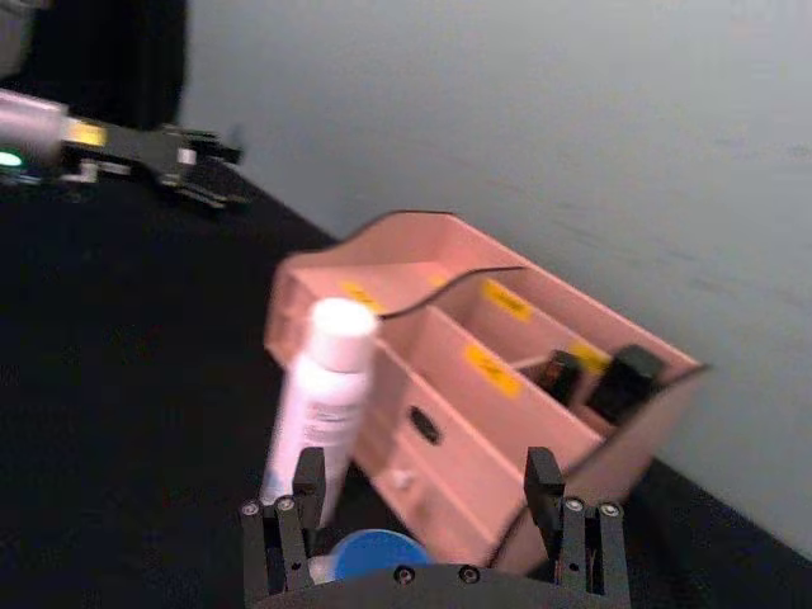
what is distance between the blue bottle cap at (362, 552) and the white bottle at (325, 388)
distance from the blue bottle cap at (362, 552) to the white bottle at (325, 388) is roughly 8.1 cm
